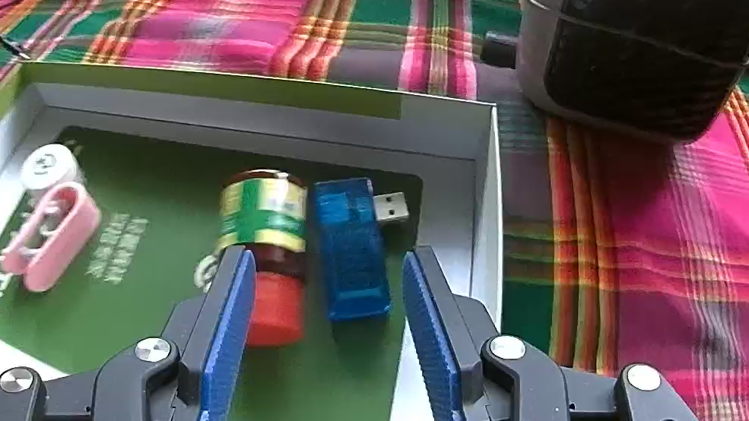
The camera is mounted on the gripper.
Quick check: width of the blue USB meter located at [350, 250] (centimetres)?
It measures about 2.3 cm.

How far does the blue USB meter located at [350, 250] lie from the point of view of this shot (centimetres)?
I'd say 15.9 cm.

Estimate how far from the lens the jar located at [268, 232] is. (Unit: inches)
Somewhere near 5.9 in.

